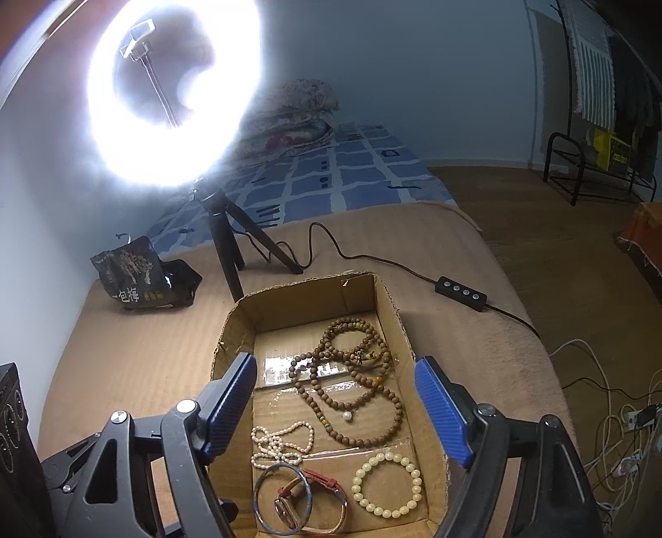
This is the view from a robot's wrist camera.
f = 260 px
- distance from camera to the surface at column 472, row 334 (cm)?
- About 26.2 centimeters
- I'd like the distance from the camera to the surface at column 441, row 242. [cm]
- About 38.7 centimeters
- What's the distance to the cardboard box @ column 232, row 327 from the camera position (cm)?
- About 26.4 centimeters
